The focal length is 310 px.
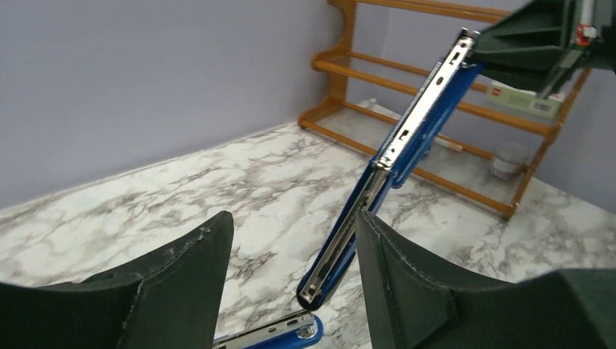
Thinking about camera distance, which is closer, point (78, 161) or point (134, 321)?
point (134, 321)

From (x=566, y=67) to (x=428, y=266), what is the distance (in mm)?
270

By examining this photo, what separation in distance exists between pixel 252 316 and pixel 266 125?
0.493m

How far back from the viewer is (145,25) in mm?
506

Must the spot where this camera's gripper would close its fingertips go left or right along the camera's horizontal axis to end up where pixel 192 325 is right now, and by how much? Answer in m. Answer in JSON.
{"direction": "left", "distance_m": 0.029}

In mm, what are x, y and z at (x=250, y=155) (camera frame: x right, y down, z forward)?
(-131, -49, 679)

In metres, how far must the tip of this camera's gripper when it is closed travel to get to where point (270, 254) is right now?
0.330

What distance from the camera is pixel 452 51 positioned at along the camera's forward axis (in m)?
0.268

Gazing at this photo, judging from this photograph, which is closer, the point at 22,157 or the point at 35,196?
the point at 22,157

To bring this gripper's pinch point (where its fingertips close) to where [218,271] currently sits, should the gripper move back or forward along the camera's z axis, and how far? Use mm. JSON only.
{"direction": "back", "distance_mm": 25}

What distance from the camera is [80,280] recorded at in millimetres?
412

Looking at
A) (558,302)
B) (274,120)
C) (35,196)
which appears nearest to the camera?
(558,302)

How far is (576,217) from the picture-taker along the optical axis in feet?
1.857

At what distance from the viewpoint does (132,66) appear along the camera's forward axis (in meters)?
0.525

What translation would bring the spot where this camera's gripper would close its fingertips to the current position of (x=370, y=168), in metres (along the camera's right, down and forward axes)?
(0.056, -0.027, 0.109)

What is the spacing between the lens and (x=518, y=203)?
58.9 cm

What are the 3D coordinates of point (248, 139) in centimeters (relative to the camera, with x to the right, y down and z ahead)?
(-14.6, -8.8, 72.9)

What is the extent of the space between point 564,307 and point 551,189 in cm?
75.2

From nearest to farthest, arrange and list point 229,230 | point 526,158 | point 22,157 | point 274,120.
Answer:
1. point 229,230
2. point 22,157
3. point 526,158
4. point 274,120

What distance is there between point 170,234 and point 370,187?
358 millimetres

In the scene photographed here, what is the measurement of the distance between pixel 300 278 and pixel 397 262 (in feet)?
1.202

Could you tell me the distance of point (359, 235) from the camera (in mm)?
143

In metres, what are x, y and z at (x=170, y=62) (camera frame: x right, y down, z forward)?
(-0.252, -0.208, 0.560)

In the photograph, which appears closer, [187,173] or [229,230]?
[229,230]

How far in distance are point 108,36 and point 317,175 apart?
0.418 meters

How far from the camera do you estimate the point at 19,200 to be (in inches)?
20.66

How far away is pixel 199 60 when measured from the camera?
590 millimetres
